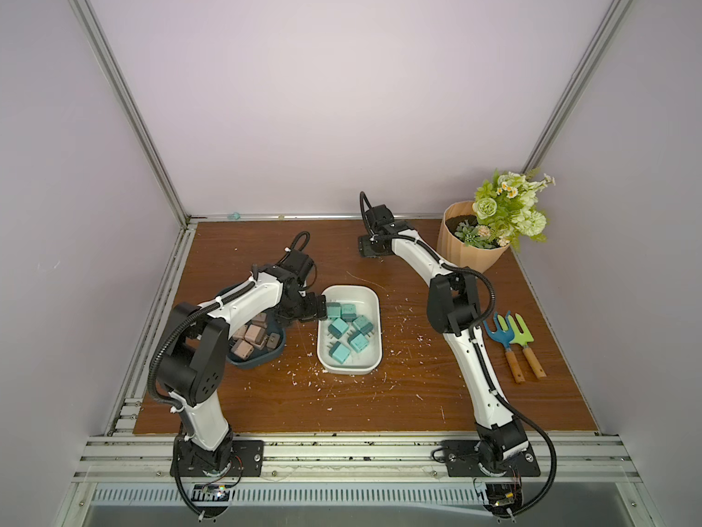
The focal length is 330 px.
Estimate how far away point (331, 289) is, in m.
0.96
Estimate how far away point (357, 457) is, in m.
0.76
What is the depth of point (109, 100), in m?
0.89
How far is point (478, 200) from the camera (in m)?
0.88
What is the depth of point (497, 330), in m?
0.94
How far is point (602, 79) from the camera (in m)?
0.83
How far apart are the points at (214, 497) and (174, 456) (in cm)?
13.4
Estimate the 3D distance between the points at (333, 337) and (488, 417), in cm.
40.8
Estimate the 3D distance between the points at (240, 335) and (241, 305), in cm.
39.0
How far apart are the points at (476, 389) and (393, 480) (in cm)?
27.5
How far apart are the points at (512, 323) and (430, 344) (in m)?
0.25
